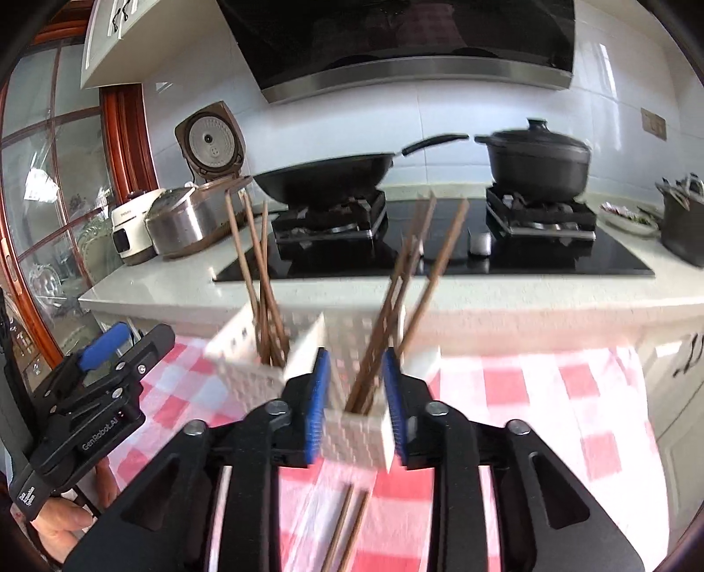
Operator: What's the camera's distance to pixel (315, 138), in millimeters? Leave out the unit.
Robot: 770
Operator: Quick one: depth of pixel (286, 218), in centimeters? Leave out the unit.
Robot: 53.3
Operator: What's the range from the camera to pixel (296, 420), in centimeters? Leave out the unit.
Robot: 7.8
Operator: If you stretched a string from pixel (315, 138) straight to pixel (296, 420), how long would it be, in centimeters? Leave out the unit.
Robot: 87.8
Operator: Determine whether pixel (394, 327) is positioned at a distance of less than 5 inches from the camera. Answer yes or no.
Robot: No
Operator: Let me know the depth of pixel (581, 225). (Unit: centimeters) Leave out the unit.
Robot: 38.0
